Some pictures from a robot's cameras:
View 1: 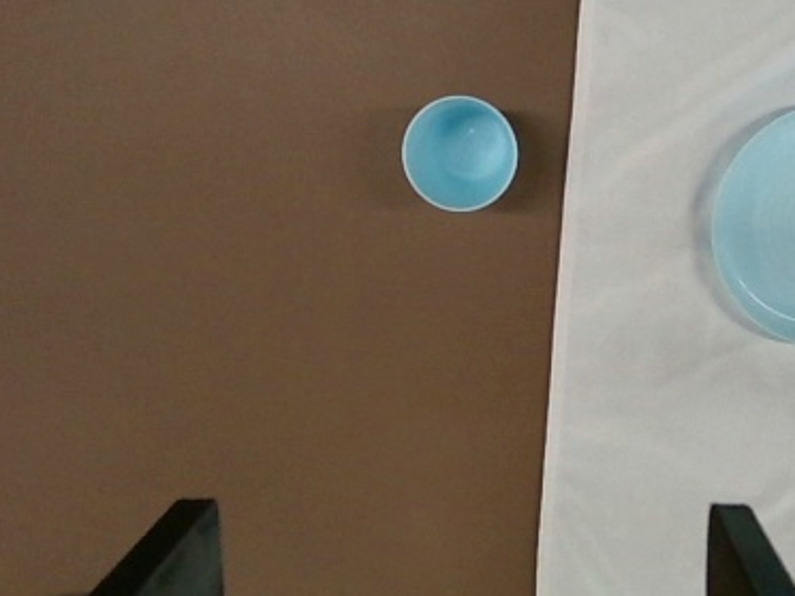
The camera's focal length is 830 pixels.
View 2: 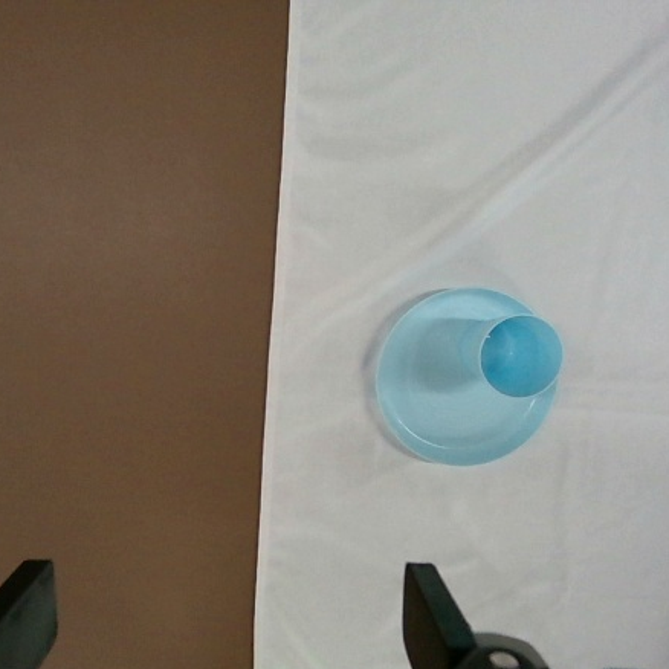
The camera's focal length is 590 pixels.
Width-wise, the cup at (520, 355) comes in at 0.103 m.
